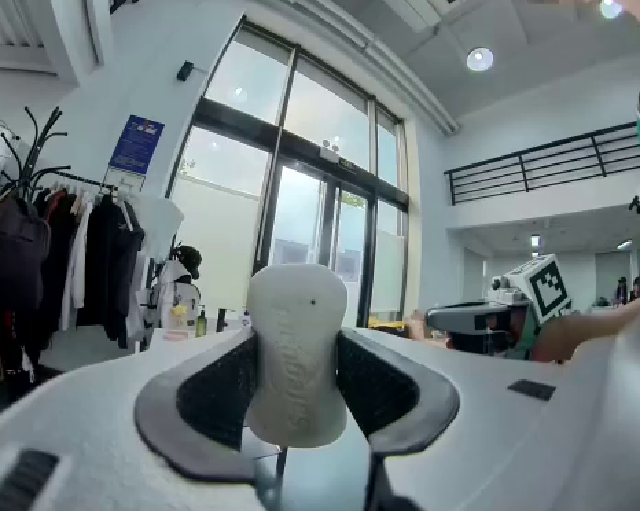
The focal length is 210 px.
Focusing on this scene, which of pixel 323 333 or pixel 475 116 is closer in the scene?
pixel 323 333

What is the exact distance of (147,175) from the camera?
44.87 inches

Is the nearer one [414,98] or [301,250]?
[301,250]

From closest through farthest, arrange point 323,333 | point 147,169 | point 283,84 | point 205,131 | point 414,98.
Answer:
point 323,333
point 147,169
point 205,131
point 283,84
point 414,98

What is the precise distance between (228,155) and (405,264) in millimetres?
3118

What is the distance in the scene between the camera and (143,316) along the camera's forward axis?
3.130 feet

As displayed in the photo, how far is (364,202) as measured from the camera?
9.731 feet

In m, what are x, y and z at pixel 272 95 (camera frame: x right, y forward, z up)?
(-0.566, 2.130, 2.035)

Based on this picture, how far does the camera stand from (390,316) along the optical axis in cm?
327.3

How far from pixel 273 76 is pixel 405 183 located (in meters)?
2.843

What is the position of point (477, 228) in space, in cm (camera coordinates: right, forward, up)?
(320.3, 374.0, 45.5)

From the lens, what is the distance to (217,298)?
1816 millimetres

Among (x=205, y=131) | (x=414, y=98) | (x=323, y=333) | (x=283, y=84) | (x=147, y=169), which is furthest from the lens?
(x=414, y=98)

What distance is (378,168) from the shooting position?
319.9cm

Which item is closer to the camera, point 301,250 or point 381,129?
point 301,250

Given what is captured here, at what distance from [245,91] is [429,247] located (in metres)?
3.665

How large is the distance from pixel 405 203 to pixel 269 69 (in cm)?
305.4

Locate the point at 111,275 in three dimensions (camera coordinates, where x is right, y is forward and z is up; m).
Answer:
(-1.174, 0.857, -0.157)

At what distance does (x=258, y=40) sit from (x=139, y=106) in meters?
2.267

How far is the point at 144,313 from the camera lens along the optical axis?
3.154 feet

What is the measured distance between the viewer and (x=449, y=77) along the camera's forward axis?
3.193 meters

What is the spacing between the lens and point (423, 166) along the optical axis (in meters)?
3.542

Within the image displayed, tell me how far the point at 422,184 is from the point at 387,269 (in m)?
1.678
